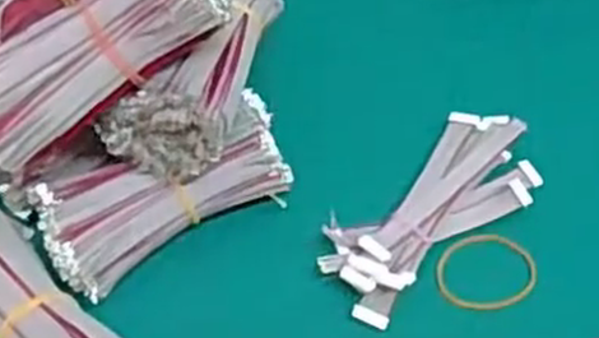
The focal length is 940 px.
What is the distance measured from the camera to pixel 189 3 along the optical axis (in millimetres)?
331

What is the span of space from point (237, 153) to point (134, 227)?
48 millimetres

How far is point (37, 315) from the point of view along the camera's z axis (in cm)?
34.1

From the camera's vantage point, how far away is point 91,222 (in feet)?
1.194

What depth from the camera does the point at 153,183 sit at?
1.210 feet

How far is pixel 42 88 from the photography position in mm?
332

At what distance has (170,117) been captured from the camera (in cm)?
34.8

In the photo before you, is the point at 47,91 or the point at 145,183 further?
the point at 145,183

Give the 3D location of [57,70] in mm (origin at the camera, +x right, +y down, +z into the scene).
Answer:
(-82, -34, 333)

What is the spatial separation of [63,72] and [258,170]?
3.40 inches

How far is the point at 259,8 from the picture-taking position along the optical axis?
390 millimetres

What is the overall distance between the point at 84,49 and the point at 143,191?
0.206 feet

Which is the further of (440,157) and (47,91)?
(440,157)

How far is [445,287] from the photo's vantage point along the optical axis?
363 millimetres

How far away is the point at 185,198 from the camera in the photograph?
0.374 metres

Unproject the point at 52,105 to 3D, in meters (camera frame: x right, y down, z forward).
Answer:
(-0.084, -0.022, 0.333)

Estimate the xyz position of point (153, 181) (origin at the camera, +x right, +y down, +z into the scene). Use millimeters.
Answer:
(-55, 5, 369)

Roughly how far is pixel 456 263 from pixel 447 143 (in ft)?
0.182

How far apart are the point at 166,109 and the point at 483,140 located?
0.133 m

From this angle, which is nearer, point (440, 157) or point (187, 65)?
point (187, 65)

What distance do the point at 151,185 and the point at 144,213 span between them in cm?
1.1
